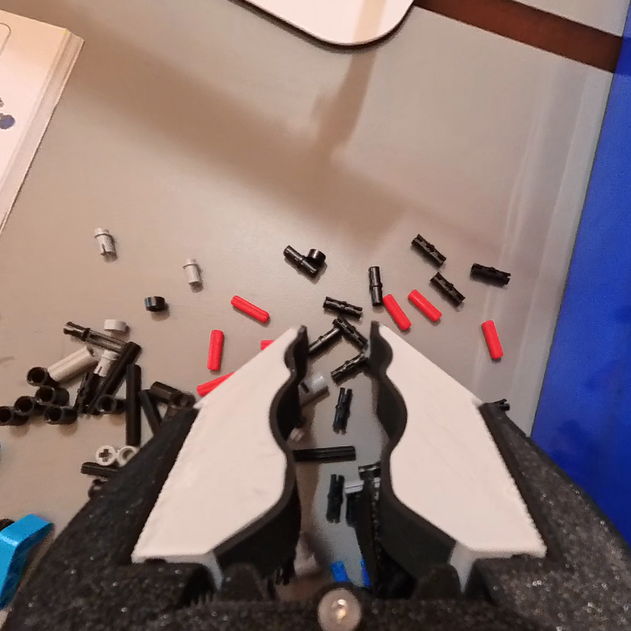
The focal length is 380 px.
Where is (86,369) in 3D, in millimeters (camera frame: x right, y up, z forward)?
(-89, -23, 157)

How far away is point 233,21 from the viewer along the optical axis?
0.198m

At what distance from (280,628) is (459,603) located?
0.024 m

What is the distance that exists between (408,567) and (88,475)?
12.8cm

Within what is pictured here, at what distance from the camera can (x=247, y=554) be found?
6.3 cm

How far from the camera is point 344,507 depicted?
0.139 m

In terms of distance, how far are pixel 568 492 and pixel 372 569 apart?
91mm

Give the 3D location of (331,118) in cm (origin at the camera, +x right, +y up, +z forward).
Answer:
(0.9, 8.5, 18.4)

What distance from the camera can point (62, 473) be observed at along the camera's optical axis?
147mm

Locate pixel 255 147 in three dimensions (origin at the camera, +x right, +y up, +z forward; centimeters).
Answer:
(-2.4, 7.1, 18.1)

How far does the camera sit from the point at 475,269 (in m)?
0.159

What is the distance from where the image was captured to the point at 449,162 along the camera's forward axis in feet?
0.581

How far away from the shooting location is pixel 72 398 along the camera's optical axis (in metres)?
0.155

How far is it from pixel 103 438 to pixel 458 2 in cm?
25.1

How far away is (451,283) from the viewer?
15.7 centimetres

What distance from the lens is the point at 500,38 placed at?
0.193 m

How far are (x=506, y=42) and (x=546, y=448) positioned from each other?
18.6 centimetres
